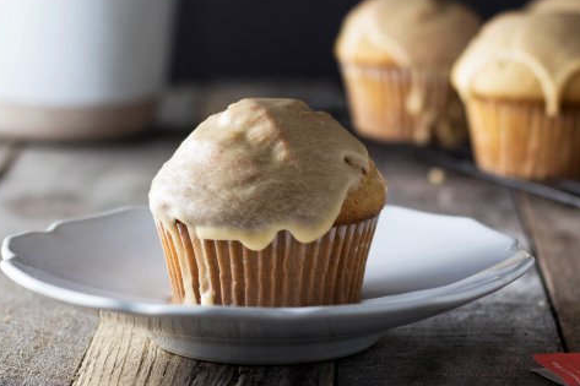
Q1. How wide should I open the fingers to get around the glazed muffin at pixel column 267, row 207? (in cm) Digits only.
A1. 7.0

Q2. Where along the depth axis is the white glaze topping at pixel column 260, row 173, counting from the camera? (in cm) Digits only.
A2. 57.8

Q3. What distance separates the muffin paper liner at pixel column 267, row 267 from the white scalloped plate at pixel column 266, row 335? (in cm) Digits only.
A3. 3.5

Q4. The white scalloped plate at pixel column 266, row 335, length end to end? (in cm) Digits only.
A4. 16.3

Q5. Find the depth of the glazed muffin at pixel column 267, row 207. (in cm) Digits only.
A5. 57.4

